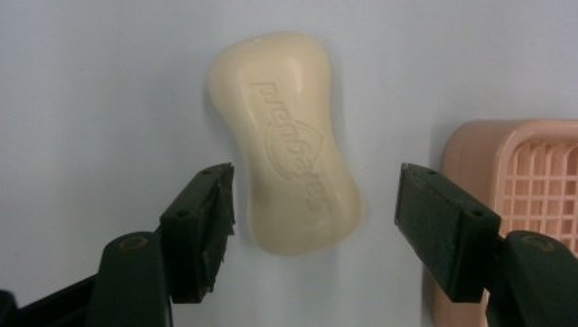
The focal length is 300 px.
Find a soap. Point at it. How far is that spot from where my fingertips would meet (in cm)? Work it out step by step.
Where the fingertips would meet: pixel (311, 180), depth ~ 11.2 cm
Soap: pixel (270, 75), depth ~ 12.0 cm
Ahead = object depth - fingertip depth = 12.0 - 11.2 = 0.8 cm
Right of the fingertips ~ -1.6 cm
Down from the fingertips ~ -4.2 cm
Total distance = sqrt(ahead**2 + right**2 + down**2) = sqrt(0.8**2 + (-1.6)**2 + (-4.2)**2) = 4.6 cm
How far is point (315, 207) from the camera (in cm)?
12.4
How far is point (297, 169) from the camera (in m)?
0.12
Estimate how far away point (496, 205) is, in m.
0.12
